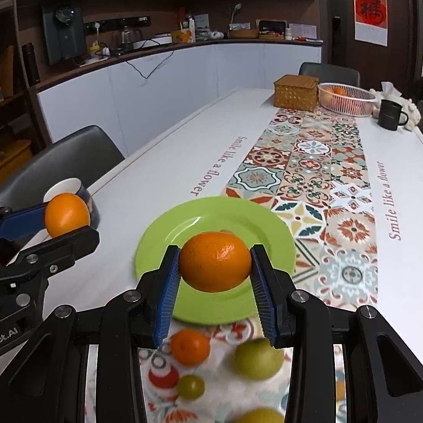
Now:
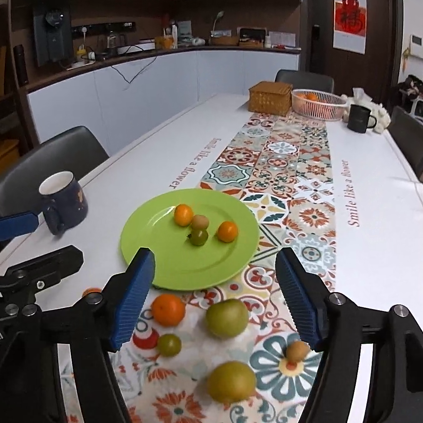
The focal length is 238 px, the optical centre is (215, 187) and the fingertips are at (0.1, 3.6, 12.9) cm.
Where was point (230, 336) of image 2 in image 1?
[261, 377]
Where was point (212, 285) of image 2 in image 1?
[242, 318]
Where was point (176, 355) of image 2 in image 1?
[198, 397]
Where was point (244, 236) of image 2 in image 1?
[278, 254]
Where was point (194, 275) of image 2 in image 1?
[221, 303]
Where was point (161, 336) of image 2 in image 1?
[182, 377]
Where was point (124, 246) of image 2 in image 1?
[140, 265]
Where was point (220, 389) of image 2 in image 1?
out of view
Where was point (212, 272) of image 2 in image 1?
[242, 300]
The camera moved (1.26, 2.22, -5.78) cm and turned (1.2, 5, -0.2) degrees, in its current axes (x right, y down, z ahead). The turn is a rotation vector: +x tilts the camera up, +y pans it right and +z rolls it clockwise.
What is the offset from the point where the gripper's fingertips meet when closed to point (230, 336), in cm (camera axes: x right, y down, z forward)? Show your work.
In image 1: (261, 377)
Lens distortion: too large to triangulate
Estimated depth: about 22.6 cm
Right of the camera: about 1.7 cm
Down from the camera: about 16.5 cm
From the fingertips = (right, down, depth) - fingertips = (1.7, 16.5, 22.6) - (0.1, 3.6, 12.9) = (1.6, 12.9, 9.7) cm
Is that point where the fingertips would close? no
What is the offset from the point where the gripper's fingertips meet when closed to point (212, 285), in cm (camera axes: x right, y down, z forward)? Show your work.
In image 1: (242, 318)
Lens distortion: too large to triangulate
Estimated depth: about 28.7 cm
Right of the camera: about -0.4 cm
Down from the camera: about 12.6 cm
From the fingertips = (right, down, depth) - fingertips = (-0.4, 12.6, 28.7) - (0.1, 3.6, 12.9) = (-0.5, 9.0, 15.8) cm
Is that point where the fingertips would close? no
